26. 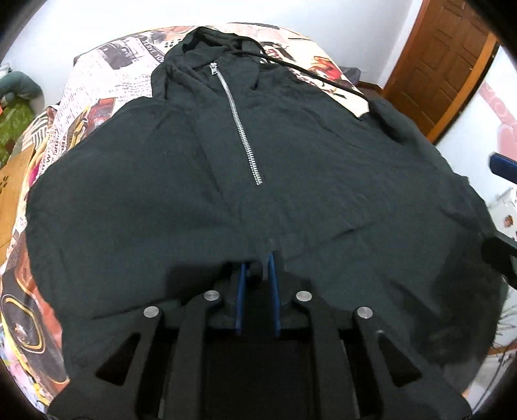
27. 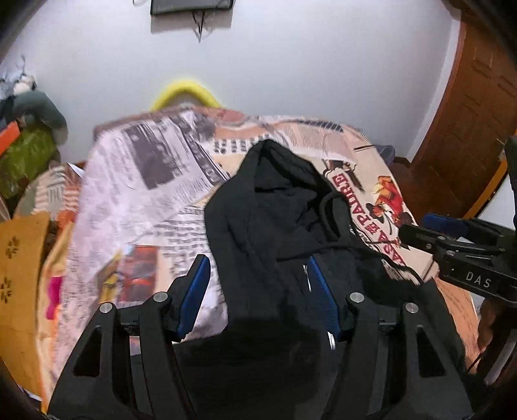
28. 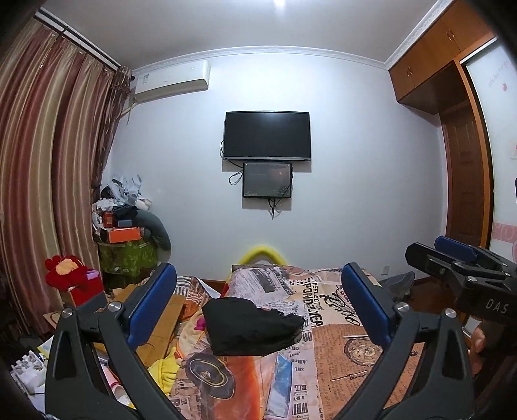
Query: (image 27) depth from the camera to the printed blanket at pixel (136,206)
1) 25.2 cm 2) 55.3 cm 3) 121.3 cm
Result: 1) 25.2 cm
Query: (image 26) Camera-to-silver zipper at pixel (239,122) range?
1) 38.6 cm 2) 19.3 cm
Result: 2) 19.3 cm
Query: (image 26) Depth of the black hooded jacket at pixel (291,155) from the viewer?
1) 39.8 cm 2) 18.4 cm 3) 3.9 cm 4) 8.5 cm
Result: 2) 18.4 cm
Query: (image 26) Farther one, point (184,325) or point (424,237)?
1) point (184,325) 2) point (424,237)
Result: 2) point (424,237)
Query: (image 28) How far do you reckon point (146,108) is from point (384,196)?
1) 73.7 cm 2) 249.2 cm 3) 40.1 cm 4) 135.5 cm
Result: 2) 249.2 cm
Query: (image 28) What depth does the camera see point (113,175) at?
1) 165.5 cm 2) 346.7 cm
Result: 1) 165.5 cm
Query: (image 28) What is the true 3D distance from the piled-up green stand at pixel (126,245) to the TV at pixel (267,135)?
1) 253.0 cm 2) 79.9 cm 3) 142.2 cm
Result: 3) 142.2 cm
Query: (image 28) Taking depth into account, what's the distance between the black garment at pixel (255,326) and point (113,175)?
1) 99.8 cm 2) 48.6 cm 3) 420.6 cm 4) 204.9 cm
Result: 4) 204.9 cm
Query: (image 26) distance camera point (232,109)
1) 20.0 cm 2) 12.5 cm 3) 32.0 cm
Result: 1) 20.0 cm
